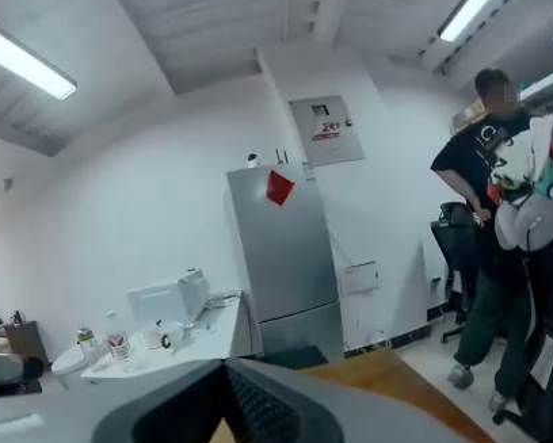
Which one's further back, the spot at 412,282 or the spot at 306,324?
the spot at 412,282

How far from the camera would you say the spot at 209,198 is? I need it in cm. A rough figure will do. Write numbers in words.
one hundred sixty-one centimetres

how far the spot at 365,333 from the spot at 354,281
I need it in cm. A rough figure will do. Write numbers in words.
forty-seven centimetres

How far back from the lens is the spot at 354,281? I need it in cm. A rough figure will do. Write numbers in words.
one hundred fifty-five centimetres

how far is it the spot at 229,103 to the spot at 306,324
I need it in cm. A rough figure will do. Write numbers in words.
one hundred eighty-seven centimetres

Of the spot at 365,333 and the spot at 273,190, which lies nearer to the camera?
the spot at 273,190

